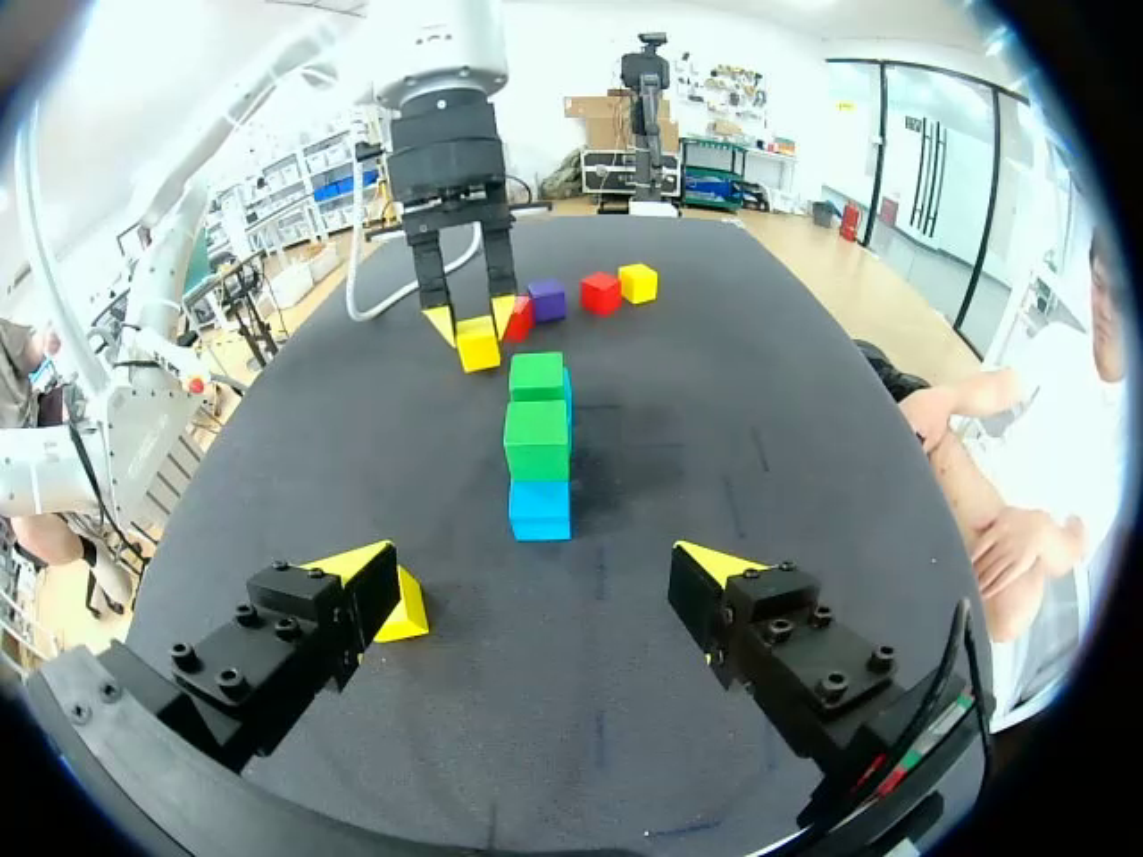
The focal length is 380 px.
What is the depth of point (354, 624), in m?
0.07
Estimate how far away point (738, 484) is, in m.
0.21
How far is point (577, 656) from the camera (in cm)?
15.3
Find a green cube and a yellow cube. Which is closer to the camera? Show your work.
Green cube: pixel (538, 445), depth ~ 17.4 cm
Yellow cube: pixel (477, 347), depth ~ 28.5 cm
Comparison: 17.4 < 28.5
Answer: green cube
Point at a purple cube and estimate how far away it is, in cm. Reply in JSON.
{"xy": [545, 293], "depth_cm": 33.9}
